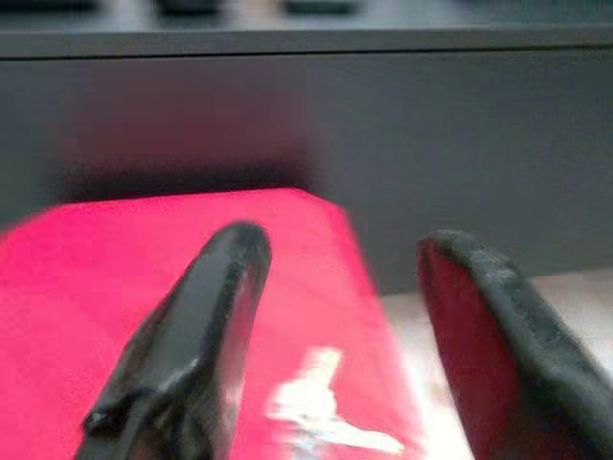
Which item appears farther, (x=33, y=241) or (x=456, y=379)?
(x=33, y=241)

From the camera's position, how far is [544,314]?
6.2 cm

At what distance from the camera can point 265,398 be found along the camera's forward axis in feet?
0.724

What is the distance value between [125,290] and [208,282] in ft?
0.802

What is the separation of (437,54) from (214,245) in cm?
35.3

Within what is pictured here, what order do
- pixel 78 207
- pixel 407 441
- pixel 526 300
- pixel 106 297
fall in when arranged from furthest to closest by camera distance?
pixel 78 207 → pixel 106 297 → pixel 407 441 → pixel 526 300

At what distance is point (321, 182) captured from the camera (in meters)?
0.422

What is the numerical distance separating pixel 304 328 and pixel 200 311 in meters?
0.206

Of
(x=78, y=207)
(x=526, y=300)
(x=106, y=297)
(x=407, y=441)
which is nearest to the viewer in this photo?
(x=526, y=300)

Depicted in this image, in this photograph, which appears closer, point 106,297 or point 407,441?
point 407,441

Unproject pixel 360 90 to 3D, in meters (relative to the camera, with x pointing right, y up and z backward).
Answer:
(0.053, 0.128, -0.365)

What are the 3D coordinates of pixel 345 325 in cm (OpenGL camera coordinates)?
(2.8, -6.7, -26.4)

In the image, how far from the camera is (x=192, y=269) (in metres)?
0.071

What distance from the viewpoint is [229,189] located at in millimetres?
412

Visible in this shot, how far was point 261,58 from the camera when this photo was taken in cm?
33.7

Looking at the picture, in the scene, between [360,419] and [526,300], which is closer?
[526,300]

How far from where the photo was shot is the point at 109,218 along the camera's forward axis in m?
0.343

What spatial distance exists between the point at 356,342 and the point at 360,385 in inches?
1.22

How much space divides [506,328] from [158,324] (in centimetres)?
5.6

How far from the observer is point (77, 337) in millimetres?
248

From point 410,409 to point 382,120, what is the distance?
26.9cm

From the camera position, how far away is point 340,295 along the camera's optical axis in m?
0.286

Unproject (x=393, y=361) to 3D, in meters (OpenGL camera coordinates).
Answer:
(0.056, -0.085, -0.244)
